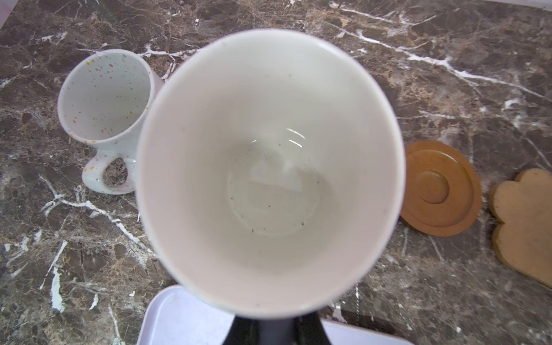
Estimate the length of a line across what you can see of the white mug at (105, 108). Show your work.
Actual size ≈ 12.1 cm
Edge pixels: (85, 184), (122, 49)
Apparent size = sqrt((122 - 85)^2 + (184 - 49)^2) = 140 px
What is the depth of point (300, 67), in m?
0.074
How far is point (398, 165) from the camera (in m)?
0.061
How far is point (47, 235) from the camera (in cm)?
25.1
